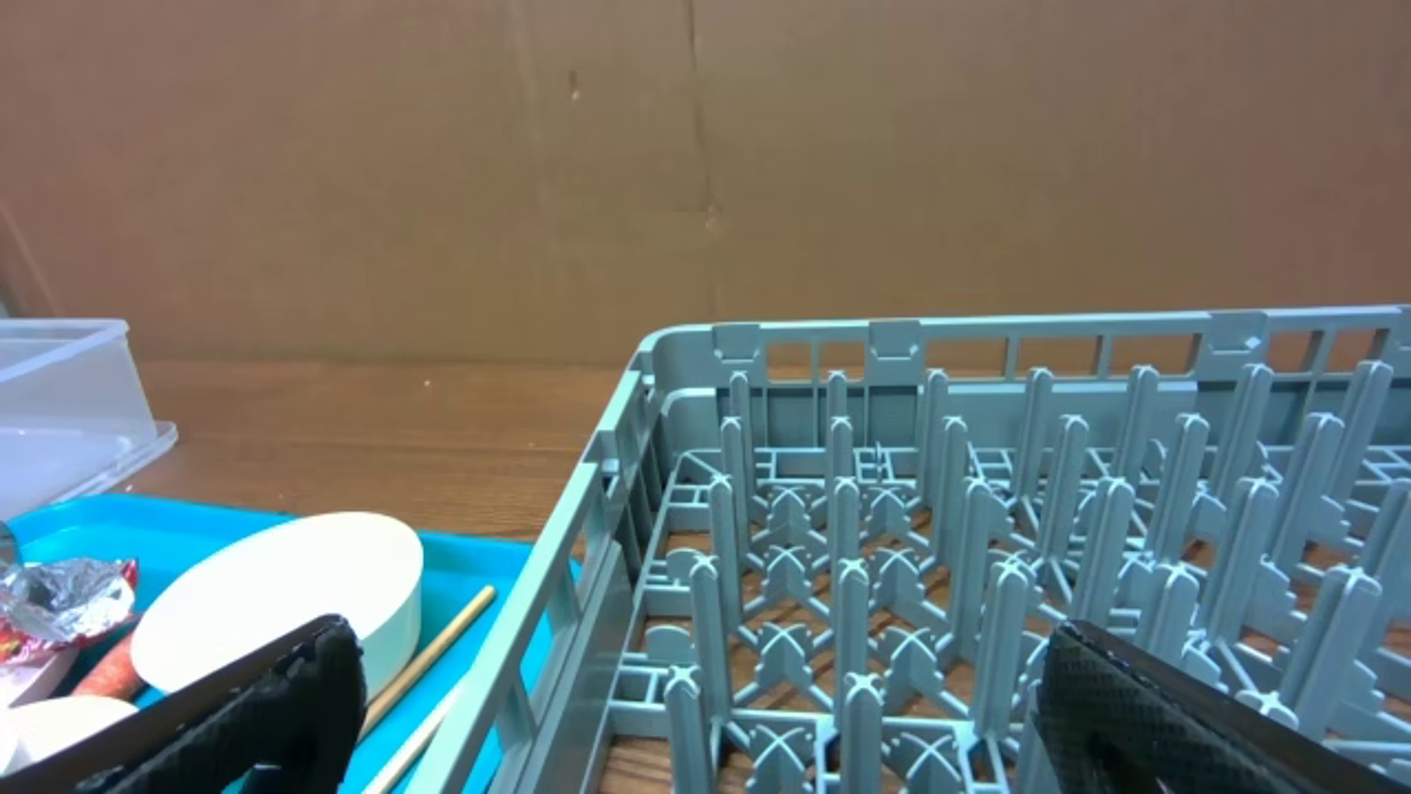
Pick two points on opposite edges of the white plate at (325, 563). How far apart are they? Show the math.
Actual span: about 12.1 cm
Edge pixels: (156, 598), (419, 607)
Span in the image = sqrt((419 - 156)^2 + (607 - 598)^2) = 263 px
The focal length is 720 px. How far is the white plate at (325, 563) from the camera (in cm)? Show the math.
Depth = focal length * actual span / span in the image = 720 * 12.1 / 263 = 33.1 cm
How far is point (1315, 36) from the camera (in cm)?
45.4
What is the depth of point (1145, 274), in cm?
53.2
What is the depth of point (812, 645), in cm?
31.4
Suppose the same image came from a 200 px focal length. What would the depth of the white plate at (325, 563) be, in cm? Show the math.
Depth = focal length * actual span / span in the image = 200 * 12.1 / 263 = 9.2 cm
